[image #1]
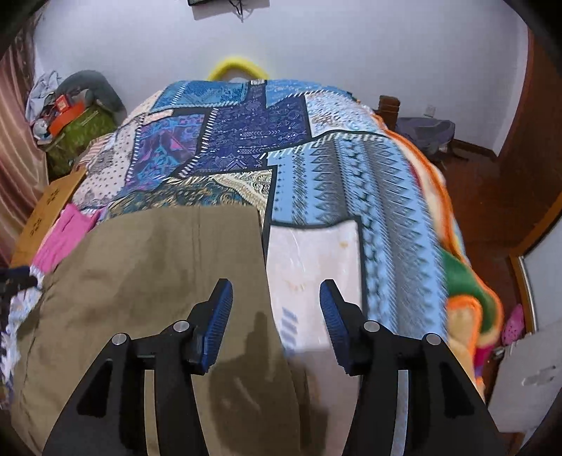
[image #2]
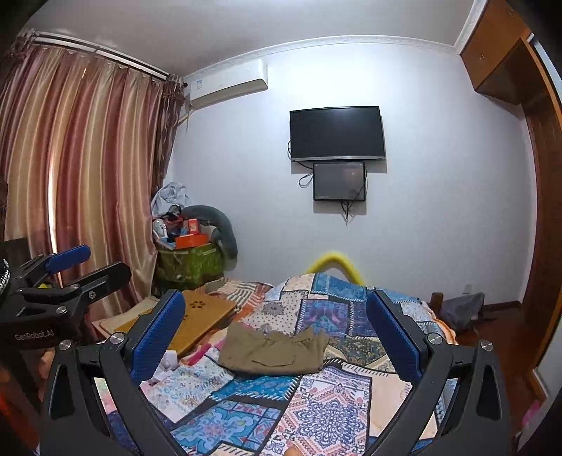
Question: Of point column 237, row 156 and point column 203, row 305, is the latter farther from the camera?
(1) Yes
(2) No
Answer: (2) No

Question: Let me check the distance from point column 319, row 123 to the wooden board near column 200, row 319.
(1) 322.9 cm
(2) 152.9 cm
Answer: (2) 152.9 cm

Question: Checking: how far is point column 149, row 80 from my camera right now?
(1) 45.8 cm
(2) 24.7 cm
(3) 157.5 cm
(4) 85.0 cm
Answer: (3) 157.5 cm

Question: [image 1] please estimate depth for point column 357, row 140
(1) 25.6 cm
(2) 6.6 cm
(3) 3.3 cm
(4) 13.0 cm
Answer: (1) 25.6 cm

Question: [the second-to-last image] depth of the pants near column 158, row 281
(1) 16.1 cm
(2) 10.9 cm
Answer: (1) 16.1 cm

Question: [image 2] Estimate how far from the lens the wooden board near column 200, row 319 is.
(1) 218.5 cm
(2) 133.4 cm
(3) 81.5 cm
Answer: (3) 81.5 cm

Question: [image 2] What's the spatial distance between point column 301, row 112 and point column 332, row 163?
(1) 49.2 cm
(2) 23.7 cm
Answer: (1) 49.2 cm

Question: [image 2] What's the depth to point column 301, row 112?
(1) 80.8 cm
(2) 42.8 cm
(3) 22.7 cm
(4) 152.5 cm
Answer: (4) 152.5 cm

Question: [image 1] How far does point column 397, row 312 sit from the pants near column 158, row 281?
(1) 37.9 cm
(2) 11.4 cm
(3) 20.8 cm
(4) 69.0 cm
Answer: (3) 20.8 cm

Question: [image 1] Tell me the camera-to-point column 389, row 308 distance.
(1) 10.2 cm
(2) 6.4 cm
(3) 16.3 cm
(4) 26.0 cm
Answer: (3) 16.3 cm

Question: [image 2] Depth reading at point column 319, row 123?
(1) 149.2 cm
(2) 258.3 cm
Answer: (1) 149.2 cm

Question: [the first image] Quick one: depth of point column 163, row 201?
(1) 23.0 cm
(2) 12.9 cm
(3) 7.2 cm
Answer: (1) 23.0 cm

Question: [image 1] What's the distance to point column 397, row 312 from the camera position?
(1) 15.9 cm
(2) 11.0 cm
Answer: (1) 15.9 cm

